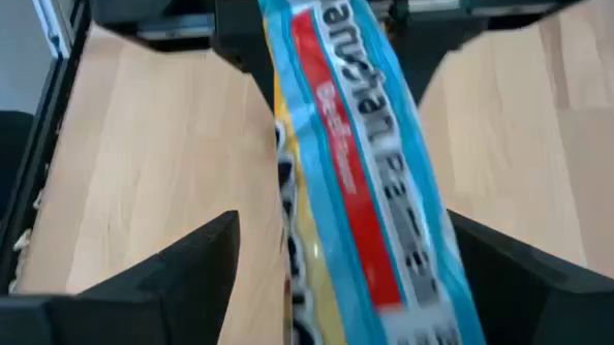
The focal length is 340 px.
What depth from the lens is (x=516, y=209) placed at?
27.5cm

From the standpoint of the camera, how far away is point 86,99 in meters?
0.332

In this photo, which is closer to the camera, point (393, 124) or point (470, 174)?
point (393, 124)

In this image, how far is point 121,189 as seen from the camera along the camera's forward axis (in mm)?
300

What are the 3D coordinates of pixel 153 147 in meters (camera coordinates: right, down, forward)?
(-0.144, -0.024, 0.311)

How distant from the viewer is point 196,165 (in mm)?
303

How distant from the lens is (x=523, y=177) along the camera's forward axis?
0.928ft

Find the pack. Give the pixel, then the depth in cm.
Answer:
(355,184), 6.4 cm

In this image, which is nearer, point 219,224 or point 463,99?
point 219,224

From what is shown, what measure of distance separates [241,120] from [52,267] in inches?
8.21

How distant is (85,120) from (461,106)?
359 millimetres

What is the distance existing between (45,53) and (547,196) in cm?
50.1

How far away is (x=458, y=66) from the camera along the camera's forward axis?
0.317 m

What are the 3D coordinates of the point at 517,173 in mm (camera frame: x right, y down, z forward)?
(176, 0, 284)

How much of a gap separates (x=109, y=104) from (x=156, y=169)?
9.2 cm

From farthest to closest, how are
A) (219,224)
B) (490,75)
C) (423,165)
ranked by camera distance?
(490,75), (219,224), (423,165)

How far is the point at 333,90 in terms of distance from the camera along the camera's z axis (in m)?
0.072

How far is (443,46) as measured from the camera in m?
0.124
